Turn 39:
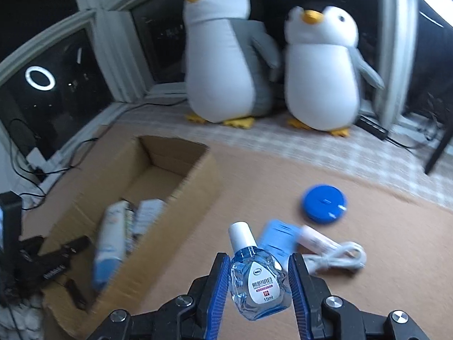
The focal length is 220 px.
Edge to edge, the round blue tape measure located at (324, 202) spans 2.1 inches.
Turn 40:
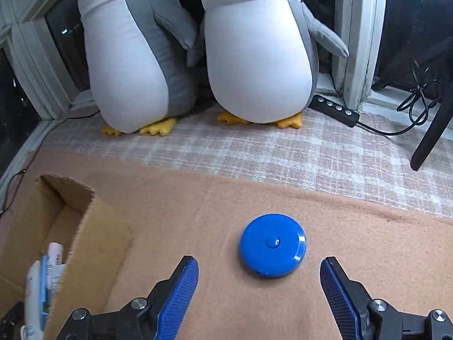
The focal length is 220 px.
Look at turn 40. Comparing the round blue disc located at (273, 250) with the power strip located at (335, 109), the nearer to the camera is the round blue disc.
